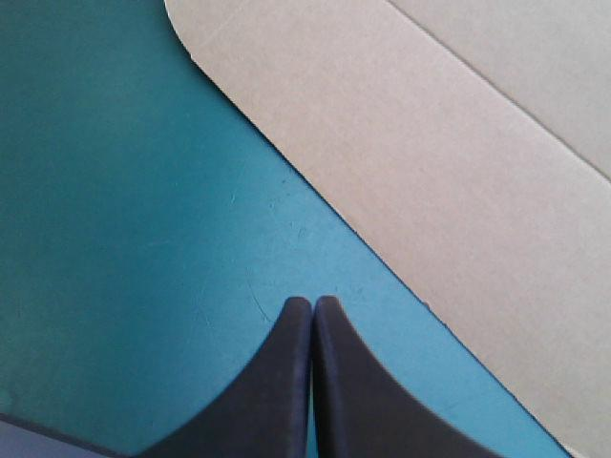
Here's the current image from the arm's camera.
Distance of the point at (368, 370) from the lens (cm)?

8.4 cm

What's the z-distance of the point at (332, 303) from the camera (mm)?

113 mm

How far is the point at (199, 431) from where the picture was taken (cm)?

6.5 cm

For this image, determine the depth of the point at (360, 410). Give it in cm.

7.1 cm

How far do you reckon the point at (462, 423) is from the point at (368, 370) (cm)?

14.5 cm

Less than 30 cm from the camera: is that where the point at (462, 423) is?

yes

